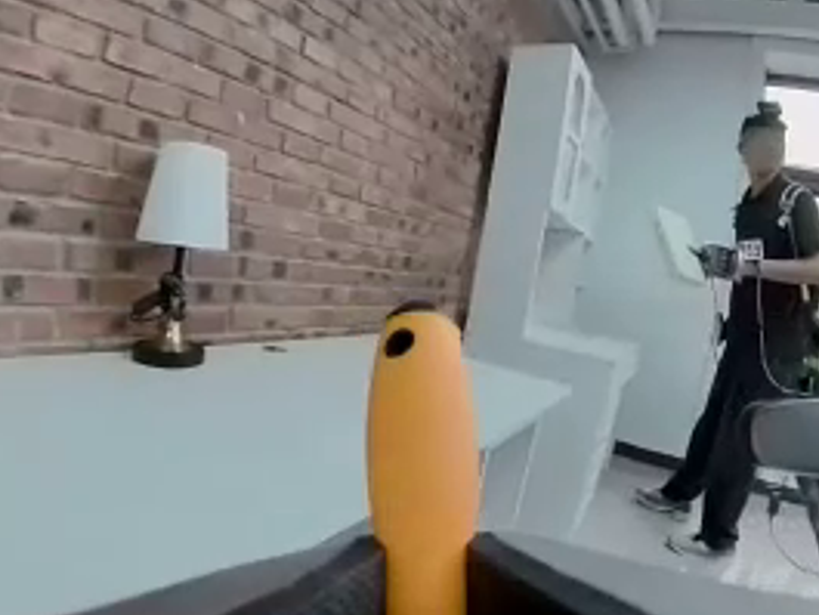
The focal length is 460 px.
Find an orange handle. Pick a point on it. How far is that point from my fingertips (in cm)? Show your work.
Where the fingertips would meet: at (446, 523), depth: about 11.0 cm
Orange handle: at (418, 505), depth: about 9.9 cm
Ahead = object depth - fingertip depth = 9.9 - 11.0 = -1.1 cm
Right of the fingertips: about -0.7 cm
Down from the fingertips: about -1.0 cm
Distance = sqrt(ahead^2 + right^2 + down^2) = sqrt((-1.1)^2 + (-0.7)^2 + (-1.0)^2) = 1.6 cm
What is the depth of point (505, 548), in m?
0.095
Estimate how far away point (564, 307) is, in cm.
233.5
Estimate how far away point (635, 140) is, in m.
2.684
